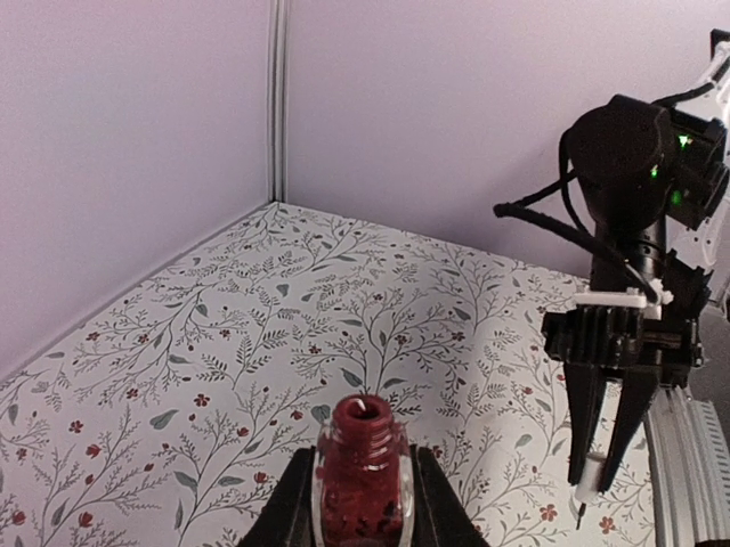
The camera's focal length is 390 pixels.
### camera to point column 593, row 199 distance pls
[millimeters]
Depth: 197 mm.

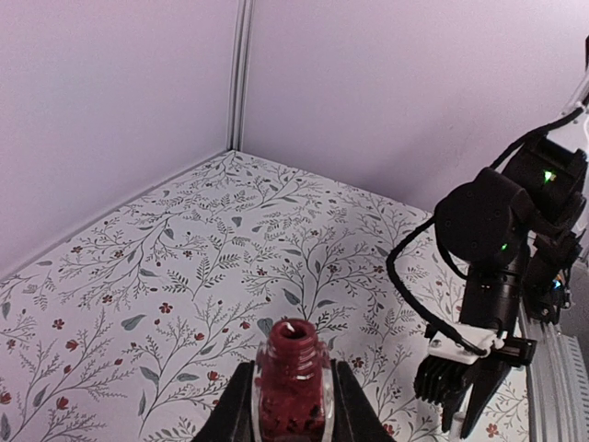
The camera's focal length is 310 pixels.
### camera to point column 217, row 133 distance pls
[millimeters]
Depth: 785 mm.

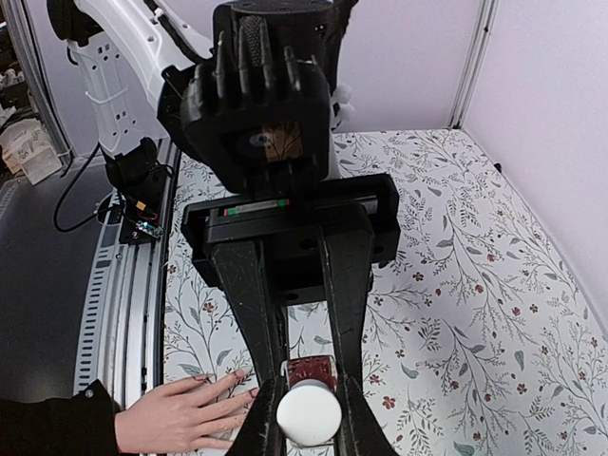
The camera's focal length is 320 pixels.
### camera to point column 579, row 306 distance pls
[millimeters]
Depth: 420 mm.

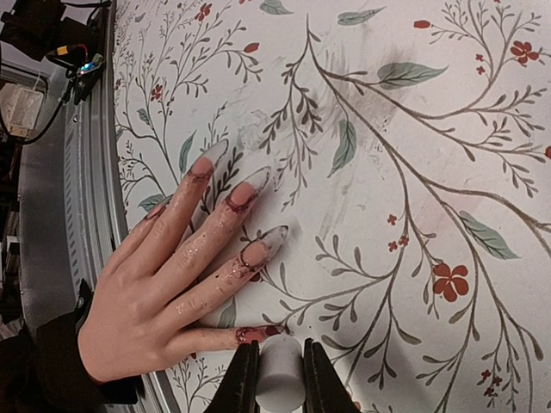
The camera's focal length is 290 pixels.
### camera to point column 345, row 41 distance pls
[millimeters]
Depth: 129 mm.

